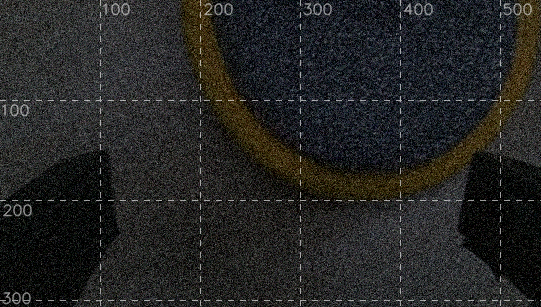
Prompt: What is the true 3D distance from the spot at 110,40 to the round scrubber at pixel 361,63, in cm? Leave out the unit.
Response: 9.0

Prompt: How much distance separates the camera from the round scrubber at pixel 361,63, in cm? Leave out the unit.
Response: 11.5

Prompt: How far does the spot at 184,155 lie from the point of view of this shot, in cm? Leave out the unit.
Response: 12.8

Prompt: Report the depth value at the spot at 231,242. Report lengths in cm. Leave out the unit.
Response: 12.7

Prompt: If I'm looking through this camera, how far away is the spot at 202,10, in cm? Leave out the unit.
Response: 11.2

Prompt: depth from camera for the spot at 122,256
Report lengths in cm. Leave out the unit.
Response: 12.2

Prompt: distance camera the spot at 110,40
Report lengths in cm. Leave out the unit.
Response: 12.8

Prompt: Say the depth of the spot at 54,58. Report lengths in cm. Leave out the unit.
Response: 12.5

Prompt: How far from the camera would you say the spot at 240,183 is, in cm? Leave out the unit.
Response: 12.9

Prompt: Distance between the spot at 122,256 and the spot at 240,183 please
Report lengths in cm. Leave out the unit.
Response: 4.8

